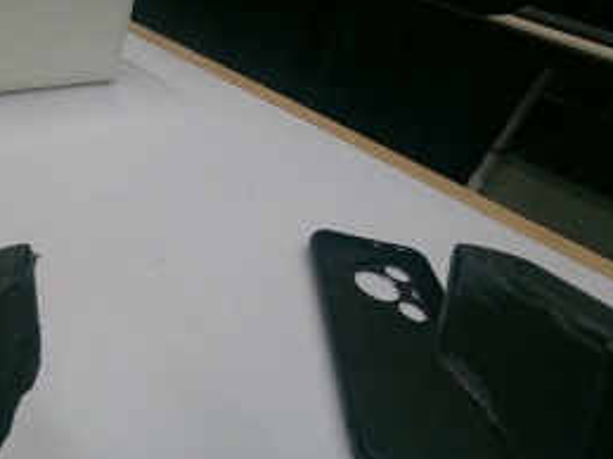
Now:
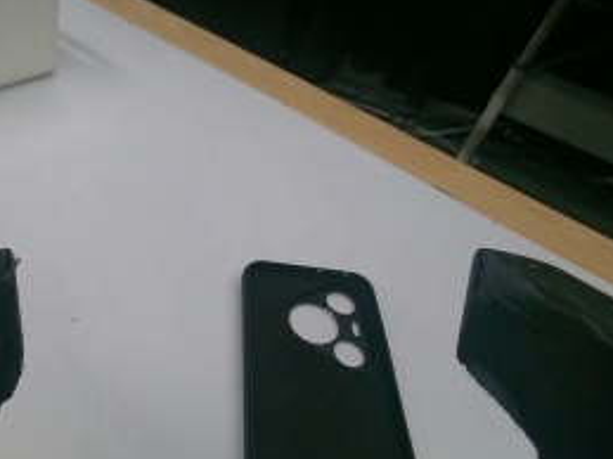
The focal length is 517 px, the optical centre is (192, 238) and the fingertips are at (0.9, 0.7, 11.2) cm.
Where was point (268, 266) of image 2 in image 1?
[331, 235]
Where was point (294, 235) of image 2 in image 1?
[346, 220]
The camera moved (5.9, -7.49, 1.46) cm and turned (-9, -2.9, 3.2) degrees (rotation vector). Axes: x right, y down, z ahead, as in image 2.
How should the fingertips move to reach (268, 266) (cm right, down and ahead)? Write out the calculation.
In image 1: (331, 235)
Lens distortion: small
Without the rotation = (331, 235) rotated by (9, 2.9, -3.2) degrees = (359, 144)
Parallax in y = 144 − 266 = -122 px
Pixels from centre = 144 − 238 = -94 px
Depth = (focal length × move down − pixels from centre × move ahead) / parallax = (517 × (-7.49) − (-94) × 1.46) / (-122) = (-3872.33 − (-137.24)) / (-122) = -3735.09 / (-122) = 30.6 cm
Right of the camera = (x − centre x) × depth / focal length = (268 − 192) × 30.6 / 517 = 4.5 cm
Down from the camera = (y − centre y) × depth / focal length = (266 − 238) × 30.6 / 517 = 1.7 cm
Offset = (right, down, depth) − fingertips = (4.5, 1.7, 30.6) − (0.9, 0.7, 11.2) = (3.6, 1.0, 19.4) cm
Would the fingertips close on that exact spot? no
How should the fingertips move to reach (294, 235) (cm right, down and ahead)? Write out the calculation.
In image 1: (346, 220)
Lens distortion: small
Without the rotation = (346, 220) rotated by (9, 2.9, -3.2) degrees = (375, 127)
Parallax in y = 127 − 235 = -108 px
Pixels from centre = 127 − 238 = -111 px
Depth = (focal length × move down − pixels from centre × move ahead) / parallax = (517 × (-7.49) − (-111) × 1.46) / (-108) = (-3872.33 − (-162.06)) / (-108) = -3710.27 / (-108) = 34.4 cm
Right of the camera = (x − centre x) × depth / focal length = (294 − 192) × 34.4 / 517 = 6.8 cm
Down from the camera = (y − centre y) × depth / focal length = (235 − 238) × 34.4 / 517 = -0.2 cm
Offset = (right, down, depth) − fingertips = (6.8, -0.2, 34.4) − (0.9, 0.7, 11.2) = (5.9, -0.9, 23.2) cm
Would the fingertips close on that exact spot? no
